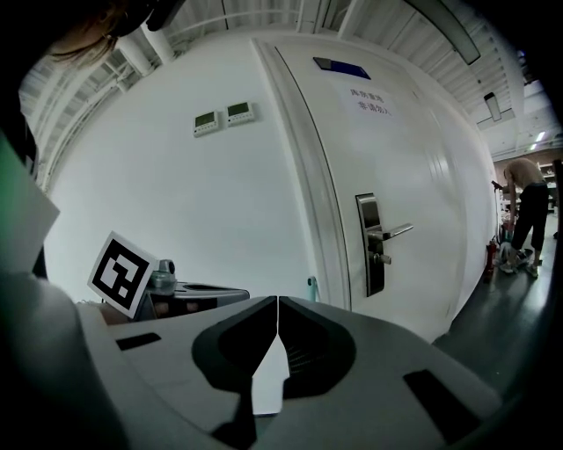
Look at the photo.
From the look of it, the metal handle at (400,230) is 323 millimeters from the camera.
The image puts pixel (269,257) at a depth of 346 millimeters.
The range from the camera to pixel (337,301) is 351 millimeters.
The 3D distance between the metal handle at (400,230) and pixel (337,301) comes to 288 millimeters.
